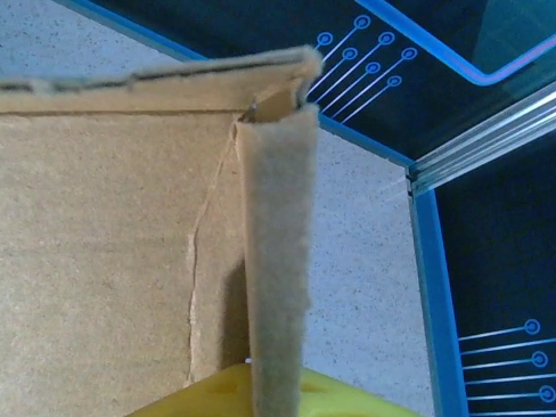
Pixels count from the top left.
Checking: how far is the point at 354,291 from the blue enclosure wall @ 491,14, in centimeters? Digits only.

32.3

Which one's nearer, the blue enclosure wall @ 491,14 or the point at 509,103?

blue enclosure wall @ 491,14

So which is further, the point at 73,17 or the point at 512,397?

point at 512,397

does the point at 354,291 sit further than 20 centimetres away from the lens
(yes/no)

yes

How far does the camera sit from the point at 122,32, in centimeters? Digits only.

44.8

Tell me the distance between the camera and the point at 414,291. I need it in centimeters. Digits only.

56.0

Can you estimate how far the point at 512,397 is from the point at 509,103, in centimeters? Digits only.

36.0

